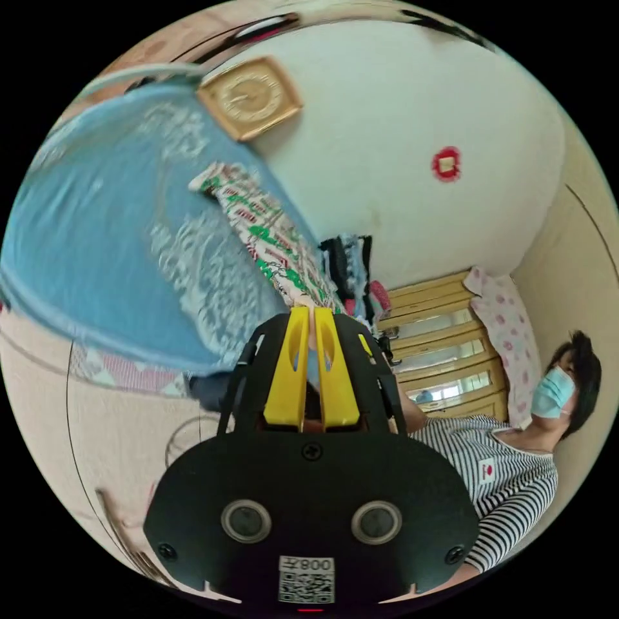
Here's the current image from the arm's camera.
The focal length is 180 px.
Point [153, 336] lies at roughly 0.8 ft from the camera.
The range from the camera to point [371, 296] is 5.5 ft.
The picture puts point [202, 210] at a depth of 1.3 ft.
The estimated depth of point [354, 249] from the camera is 3.8 ft.
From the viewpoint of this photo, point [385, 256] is 5.2 ft away.
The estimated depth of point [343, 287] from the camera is 4.1 ft.
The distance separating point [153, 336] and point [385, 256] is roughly 5.8 ft.
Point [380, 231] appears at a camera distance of 4.3 ft.
